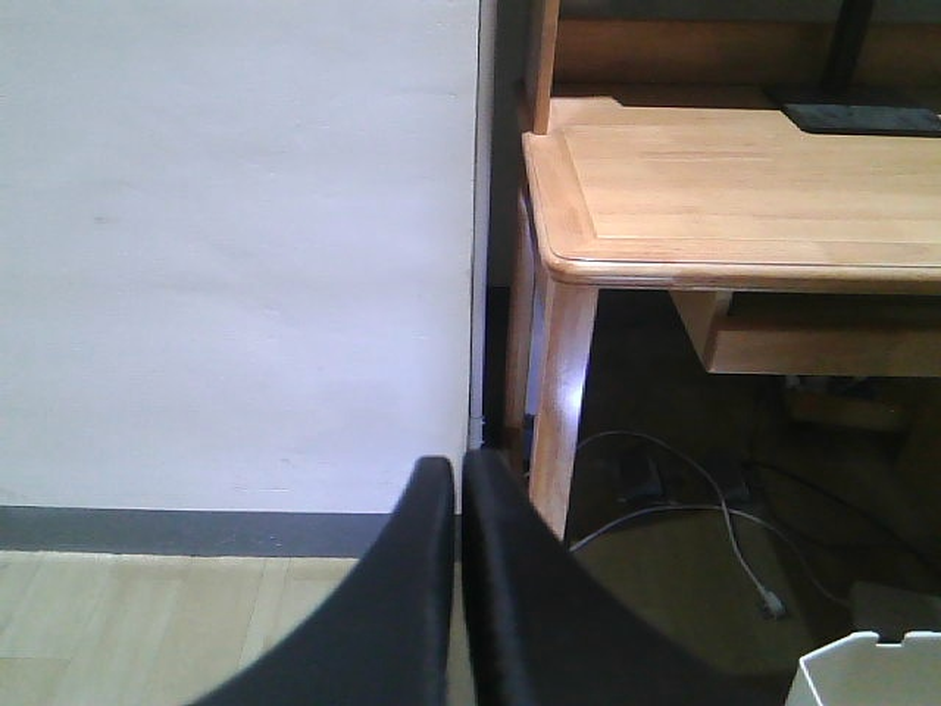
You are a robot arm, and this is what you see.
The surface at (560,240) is 0 millimetres above the table.
